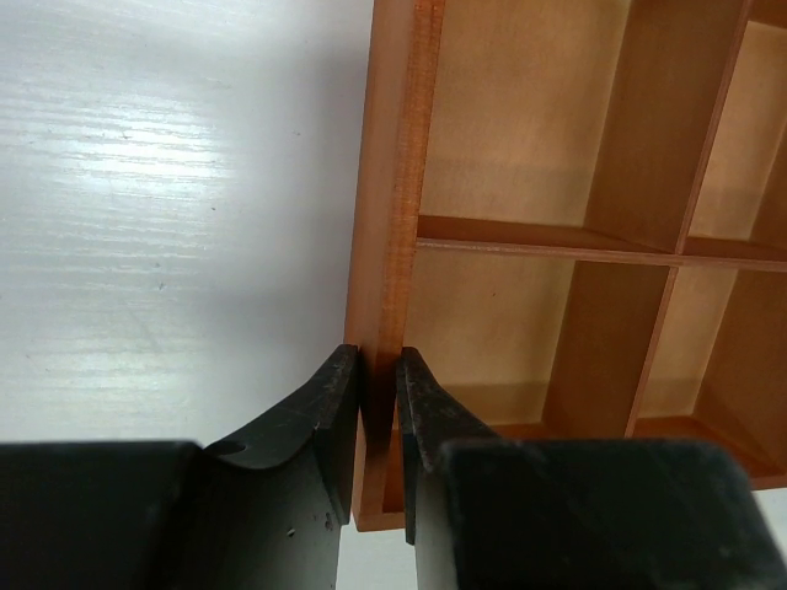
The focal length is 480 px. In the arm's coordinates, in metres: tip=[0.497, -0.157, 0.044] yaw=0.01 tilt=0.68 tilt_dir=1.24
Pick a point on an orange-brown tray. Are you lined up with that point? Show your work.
Orange-brown tray: at (391, 184)
Where the gripper would land, going straight down: (378, 354)
Error right in the picture ≈ 0.000 m
Error up in the picture ≈ 0.052 m
Picture right, in the arm's axes = (cos(yaw), sin(yaw)) = (cos(0.01), sin(0.01)) = (1.000, 0.010)
Picture up, in the arm's axes = (-sin(yaw), cos(yaw)) = (-0.010, 1.000)
Move = error right * picture right + error up * picture up = 0.000 * (1.000, 0.010) + 0.052 * (-0.010, 1.000) = (-0.001, 0.052) m
New position = tip + move = (0.497, -0.157) + (-0.001, 0.052) = (0.496, -0.105) m
Length of the move = sqrt((-0.001)^2 + 0.052^2) = 0.052 m
Lined up (within 0.02 m)? 0.052 >= 0.02, so no
